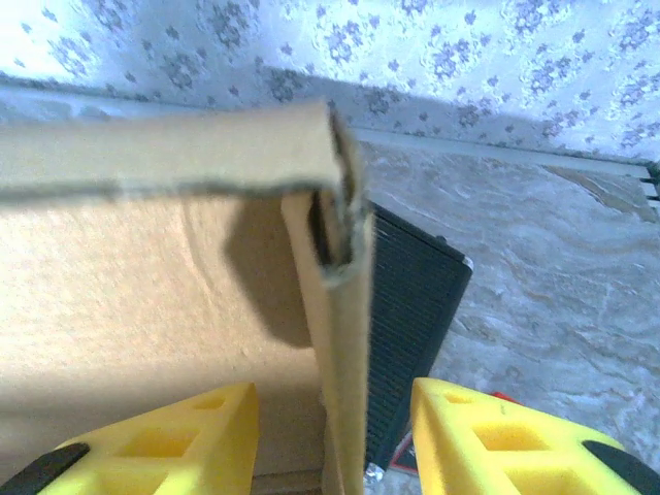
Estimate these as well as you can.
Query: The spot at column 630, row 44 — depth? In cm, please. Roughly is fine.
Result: 41 cm
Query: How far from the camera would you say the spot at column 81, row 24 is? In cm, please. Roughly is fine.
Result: 40 cm
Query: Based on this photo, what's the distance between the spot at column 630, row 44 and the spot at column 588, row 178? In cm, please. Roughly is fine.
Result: 16 cm
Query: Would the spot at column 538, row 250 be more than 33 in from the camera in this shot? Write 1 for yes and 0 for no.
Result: 0
